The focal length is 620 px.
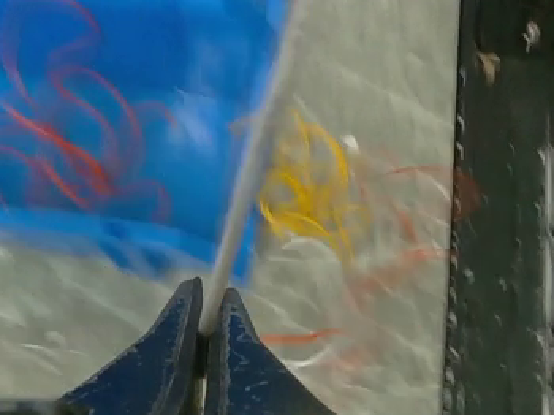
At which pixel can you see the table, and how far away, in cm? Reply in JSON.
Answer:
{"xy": [398, 34], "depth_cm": 47.9}

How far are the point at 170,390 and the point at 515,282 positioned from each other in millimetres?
383

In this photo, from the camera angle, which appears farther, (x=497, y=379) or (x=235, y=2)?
(x=497, y=379)

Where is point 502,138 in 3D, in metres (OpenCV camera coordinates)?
(0.161, -0.049, 0.455)

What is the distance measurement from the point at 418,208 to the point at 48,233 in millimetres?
250

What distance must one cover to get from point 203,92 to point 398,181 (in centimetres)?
15.3

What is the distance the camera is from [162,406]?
0.08 m

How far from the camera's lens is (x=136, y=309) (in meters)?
0.41

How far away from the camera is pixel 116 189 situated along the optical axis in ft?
1.40

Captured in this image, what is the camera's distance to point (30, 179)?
426 mm

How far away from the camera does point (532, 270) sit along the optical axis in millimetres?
427

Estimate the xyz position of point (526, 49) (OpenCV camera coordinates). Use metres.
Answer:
(0.184, -0.116, 0.472)

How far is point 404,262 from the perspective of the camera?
1.401 feet

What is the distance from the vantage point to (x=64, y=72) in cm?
44.8

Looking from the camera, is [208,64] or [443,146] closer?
[208,64]

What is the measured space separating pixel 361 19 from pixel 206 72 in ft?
0.45

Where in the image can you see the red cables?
[51, 144]

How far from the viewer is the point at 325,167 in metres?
0.44

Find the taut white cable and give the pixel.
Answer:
[273,97]
